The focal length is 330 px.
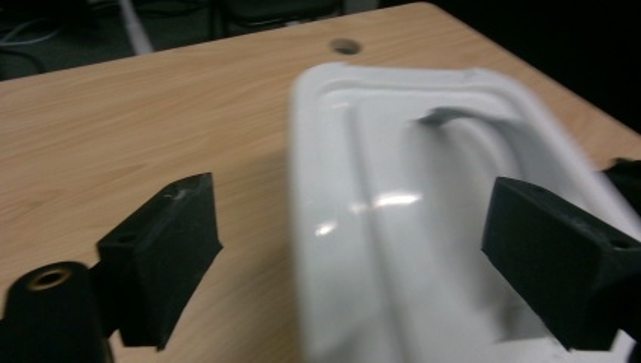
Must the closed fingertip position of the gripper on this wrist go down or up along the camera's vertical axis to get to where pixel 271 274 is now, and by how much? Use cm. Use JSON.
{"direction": "down", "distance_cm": 7.0}

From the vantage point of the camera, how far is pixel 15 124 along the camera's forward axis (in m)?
0.339

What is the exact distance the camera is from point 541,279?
77 mm

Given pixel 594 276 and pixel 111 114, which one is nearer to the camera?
pixel 594 276

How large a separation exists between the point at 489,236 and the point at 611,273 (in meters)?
0.033

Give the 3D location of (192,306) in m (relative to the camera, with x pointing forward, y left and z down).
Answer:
(0.246, 0.095, 0.095)

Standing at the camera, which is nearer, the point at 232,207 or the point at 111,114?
the point at 232,207

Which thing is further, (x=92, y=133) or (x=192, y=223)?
(x=92, y=133)

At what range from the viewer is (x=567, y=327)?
0.071 metres

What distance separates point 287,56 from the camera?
0.467m

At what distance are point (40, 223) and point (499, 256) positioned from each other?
0.341m

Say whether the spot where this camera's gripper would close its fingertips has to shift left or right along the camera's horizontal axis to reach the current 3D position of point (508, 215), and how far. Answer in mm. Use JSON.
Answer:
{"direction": "right", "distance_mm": 40}

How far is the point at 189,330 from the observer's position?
23.5 cm

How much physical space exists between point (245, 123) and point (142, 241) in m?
0.323

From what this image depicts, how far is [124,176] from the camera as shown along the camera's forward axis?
31.3 centimetres

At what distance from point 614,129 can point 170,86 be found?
0.582 metres

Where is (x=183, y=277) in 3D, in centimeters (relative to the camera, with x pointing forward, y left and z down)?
(7.7, 3.2, 2.3)

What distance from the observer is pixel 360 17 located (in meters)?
0.568

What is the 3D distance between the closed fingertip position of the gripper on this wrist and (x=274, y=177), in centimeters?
22.3

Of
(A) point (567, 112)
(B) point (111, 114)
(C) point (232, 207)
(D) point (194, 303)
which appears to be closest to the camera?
(D) point (194, 303)

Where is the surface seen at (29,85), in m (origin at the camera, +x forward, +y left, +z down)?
(0.378, 0.336, -0.111)

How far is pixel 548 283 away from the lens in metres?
0.075

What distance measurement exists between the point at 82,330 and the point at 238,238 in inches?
9.42

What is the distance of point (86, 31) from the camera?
61.35 inches

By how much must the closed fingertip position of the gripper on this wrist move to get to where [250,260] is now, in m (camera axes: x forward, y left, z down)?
(0.160, 0.068, 0.060)

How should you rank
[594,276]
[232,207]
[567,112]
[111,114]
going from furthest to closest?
[567,112], [111,114], [232,207], [594,276]

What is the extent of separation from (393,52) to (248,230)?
0.368 m
